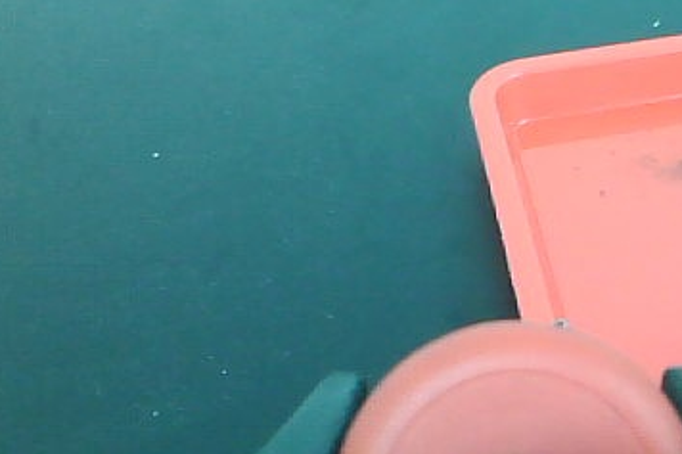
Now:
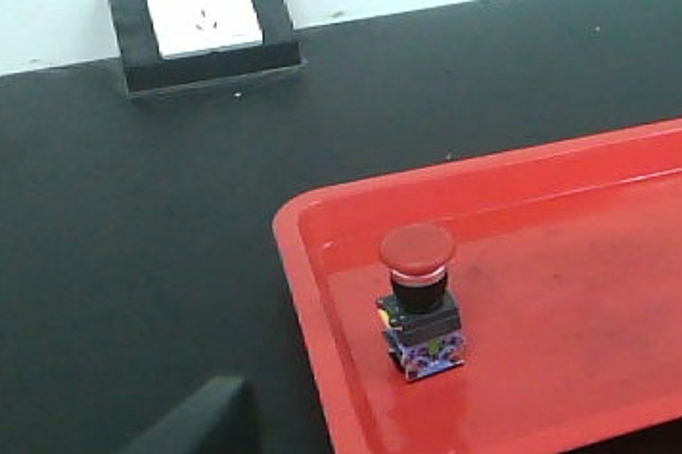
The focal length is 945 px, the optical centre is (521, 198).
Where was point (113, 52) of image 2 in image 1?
out of view
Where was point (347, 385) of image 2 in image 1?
[547, 298]
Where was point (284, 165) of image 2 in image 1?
[479, 22]
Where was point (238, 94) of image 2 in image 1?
out of view
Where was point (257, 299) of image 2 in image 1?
[451, 177]
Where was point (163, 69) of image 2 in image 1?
out of view
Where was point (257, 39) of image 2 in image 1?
out of view
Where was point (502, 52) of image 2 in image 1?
out of view
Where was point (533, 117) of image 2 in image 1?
out of view
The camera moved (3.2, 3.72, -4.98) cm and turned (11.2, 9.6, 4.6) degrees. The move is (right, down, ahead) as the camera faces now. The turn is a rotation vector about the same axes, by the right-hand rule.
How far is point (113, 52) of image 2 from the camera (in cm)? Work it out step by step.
Same point in image 1: out of view, so can't triangulate
Estimated depth ~ 87.8 cm
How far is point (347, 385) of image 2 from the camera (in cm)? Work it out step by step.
Same point in image 1: (547, 298)
Lens distortion: small
Corrected for the turn = (547, 298) rotated by (-11.2, -9.6, -4.6) degrees = (401, 497)
Parallax in y = 497 - 385 = 112 px
Pixels from centre = 497 - 198 = 299 px
Depth = (focal length * move down - pixels from centre * move ahead) / parallax = (945 * 3.72 - 299 * (-4.98)) / 112 = (3515.4 - (-1489.02)) / 112 = 5004.42 / 112 = 44.7 cm
